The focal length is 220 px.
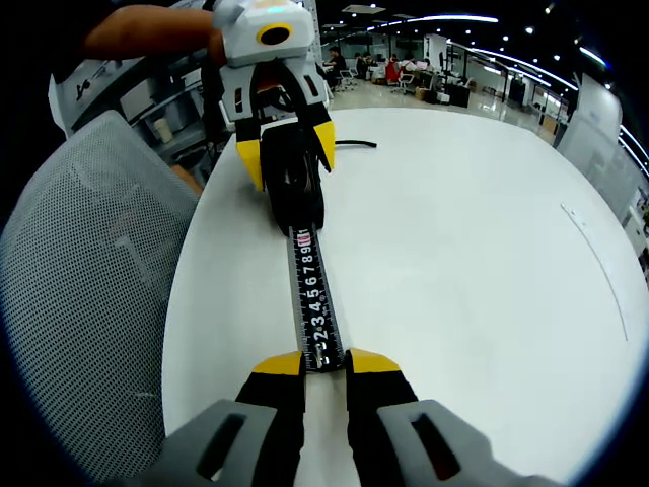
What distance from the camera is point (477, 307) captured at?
131mm

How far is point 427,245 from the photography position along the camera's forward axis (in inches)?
6.80

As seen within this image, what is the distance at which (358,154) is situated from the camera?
0.283 metres

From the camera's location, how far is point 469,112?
2.823 meters

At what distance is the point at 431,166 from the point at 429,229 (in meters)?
0.129

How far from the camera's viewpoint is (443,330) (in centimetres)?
12.5

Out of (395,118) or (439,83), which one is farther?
(439,83)

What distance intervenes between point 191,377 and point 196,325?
0.044 m

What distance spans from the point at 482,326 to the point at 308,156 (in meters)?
0.186

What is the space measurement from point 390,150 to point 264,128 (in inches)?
12.13

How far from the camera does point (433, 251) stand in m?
0.168

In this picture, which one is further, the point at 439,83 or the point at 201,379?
the point at 439,83

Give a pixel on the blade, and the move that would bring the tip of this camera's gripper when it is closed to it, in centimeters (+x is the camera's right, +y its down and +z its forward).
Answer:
(311,299), offset (-1.4, -3.1, 1.0)

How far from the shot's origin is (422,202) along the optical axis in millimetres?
208

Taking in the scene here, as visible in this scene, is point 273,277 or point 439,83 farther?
point 439,83

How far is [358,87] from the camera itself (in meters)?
3.775

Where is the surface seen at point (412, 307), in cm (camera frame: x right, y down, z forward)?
(6.0, 4.0, 13.9)

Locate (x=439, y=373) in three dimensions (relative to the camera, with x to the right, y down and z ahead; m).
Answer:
(0.072, 0.079, 0.108)
